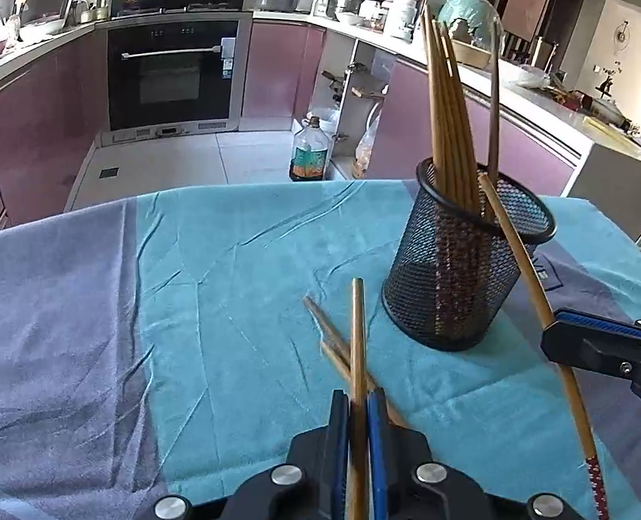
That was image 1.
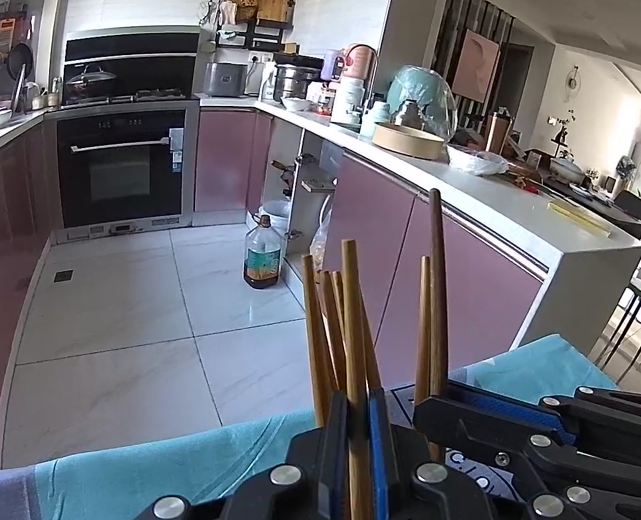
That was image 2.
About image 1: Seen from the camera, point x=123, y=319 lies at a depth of 0.207 metres.
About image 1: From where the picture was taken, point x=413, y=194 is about 0.365 metres away.
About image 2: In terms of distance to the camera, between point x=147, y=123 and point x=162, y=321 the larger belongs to point x=147, y=123.
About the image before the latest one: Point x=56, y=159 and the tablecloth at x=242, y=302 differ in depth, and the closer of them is the tablecloth at x=242, y=302.
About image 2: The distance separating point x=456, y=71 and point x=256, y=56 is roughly 1.884 metres.
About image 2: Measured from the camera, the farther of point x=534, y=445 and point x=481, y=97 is point x=481, y=97.
